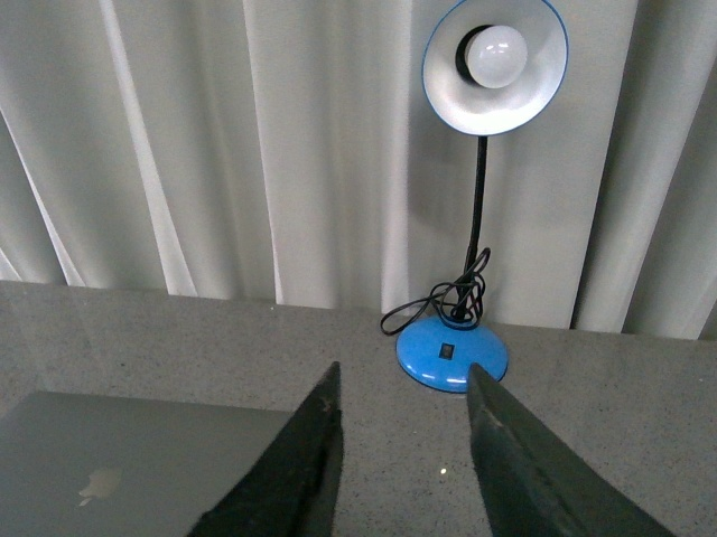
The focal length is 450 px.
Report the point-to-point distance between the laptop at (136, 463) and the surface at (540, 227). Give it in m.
~0.518 metres
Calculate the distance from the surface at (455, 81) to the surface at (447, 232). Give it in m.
~0.242 metres
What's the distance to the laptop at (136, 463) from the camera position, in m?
~0.420 metres
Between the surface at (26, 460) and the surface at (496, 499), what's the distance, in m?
~0.507 metres
